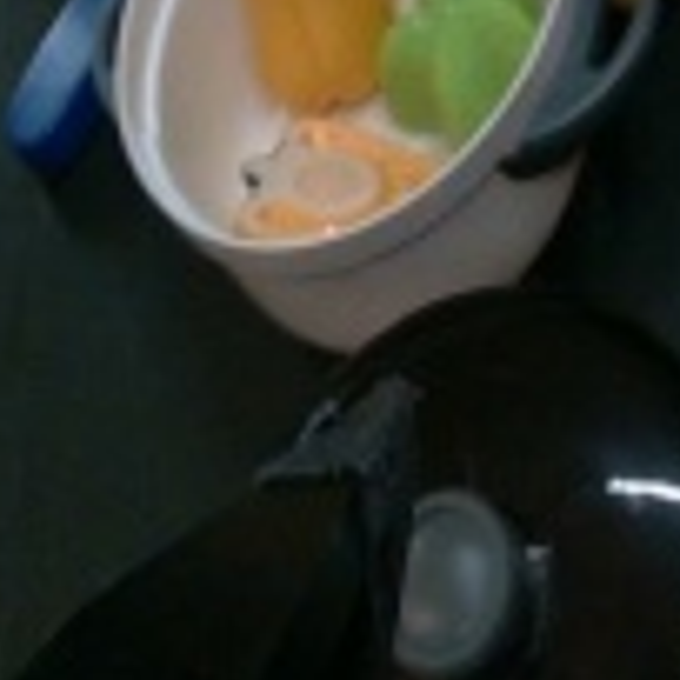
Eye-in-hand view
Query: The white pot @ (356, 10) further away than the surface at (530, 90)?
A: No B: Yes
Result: B: Yes
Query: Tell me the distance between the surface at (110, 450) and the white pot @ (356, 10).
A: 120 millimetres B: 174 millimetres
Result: A: 120 millimetres
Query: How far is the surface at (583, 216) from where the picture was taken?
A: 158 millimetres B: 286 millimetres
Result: B: 286 millimetres
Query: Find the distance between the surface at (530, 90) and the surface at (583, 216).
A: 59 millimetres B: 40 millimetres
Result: A: 59 millimetres
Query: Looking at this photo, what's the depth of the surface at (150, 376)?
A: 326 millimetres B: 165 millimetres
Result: A: 326 millimetres
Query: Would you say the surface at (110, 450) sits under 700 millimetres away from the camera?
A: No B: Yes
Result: B: Yes
